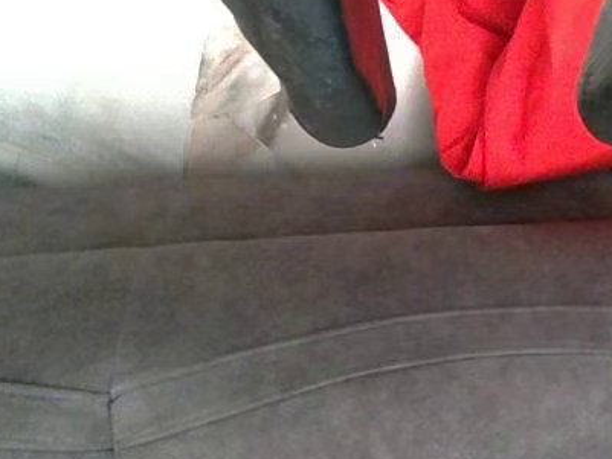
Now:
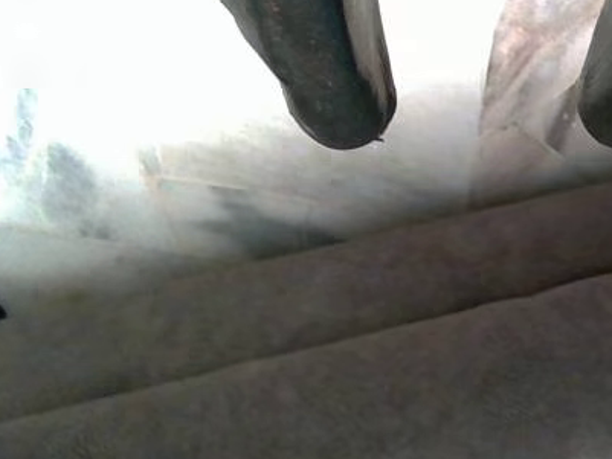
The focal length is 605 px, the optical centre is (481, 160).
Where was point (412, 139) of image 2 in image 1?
[127, 113]
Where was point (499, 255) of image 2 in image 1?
[153, 216]
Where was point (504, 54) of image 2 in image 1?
[216, 53]
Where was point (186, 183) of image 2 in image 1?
out of view
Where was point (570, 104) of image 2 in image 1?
[279, 107]
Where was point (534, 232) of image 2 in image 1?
[196, 203]
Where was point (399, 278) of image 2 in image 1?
[54, 220]
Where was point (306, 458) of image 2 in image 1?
out of view
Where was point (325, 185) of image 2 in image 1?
[37, 137]
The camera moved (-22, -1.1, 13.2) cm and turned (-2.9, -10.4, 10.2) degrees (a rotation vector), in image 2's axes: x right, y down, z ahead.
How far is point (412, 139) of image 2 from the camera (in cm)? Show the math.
In image 1: (127, 113)
Lens distortion: small
Corrected for the turn = (127, 113) rotated by (2.9, 10.4, -10.2) degrees = (255, 137)
Parallax in x = 255 - 412 = -157 px
Pixels from centre = 255 - 481 = -226 px
Depth = (focal length * move right - pixels from centre * move ahead) / parallax = (605 * (-22) - (-226) * 13.2) / (-157) = (-13310 - (-2983.2)) / (-157) = -10326.8 / (-157) = 65.8 cm
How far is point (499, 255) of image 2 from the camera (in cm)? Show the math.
In image 1: (153, 216)
Lens distortion: small
Corrected for the turn = (153, 216) rotated by (2.9, 10.4, -10.2) degrees = (295, 226)
Parallax in x = 295 - 499 = -204 px
Pixels from centre = 295 - 481 = -186 px
Depth = (focal length * move right - pixels from centre * move ahead) / parallax = (605 * (-22) - (-186) * 13.2) / (-204) = (-13310 - (-2455.2)) / (-204) = -10854.8 / (-204) = 53.2 cm
